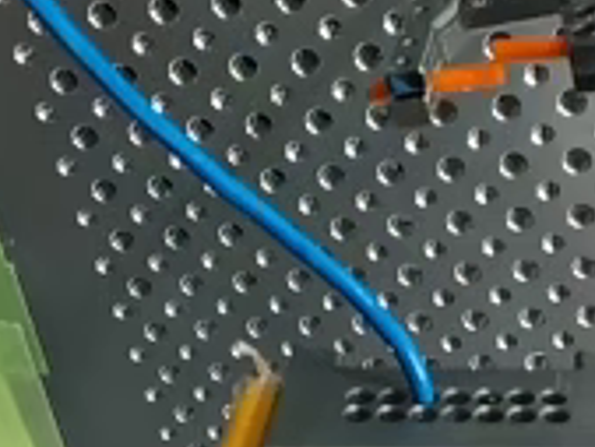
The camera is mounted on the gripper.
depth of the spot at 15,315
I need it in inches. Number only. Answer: 16.3
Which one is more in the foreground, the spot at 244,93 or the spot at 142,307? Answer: spot at 244,93
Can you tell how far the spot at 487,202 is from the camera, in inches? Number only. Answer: 13.4
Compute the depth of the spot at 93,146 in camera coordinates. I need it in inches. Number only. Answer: 14.4
